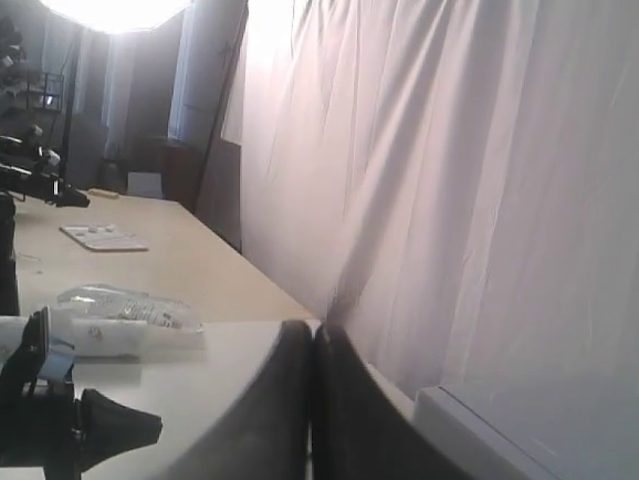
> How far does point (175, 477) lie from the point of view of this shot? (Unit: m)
0.064 m.
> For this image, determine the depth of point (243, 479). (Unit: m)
0.063 m.
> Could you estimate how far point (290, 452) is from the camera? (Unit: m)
0.070 m.
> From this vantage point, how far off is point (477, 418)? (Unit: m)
0.523 m.
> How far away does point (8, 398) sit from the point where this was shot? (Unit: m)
0.481 m.
